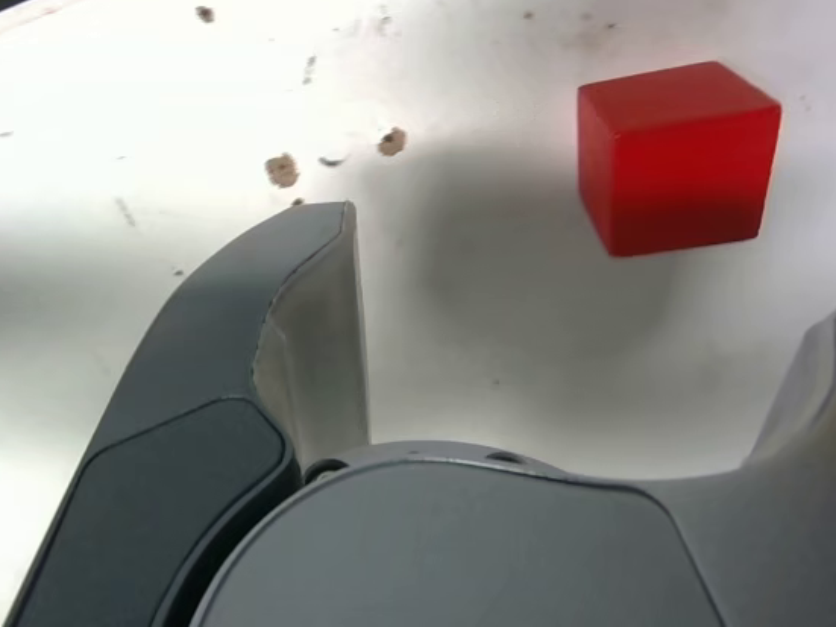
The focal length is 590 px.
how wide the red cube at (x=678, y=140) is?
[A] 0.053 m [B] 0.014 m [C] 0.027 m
[A]
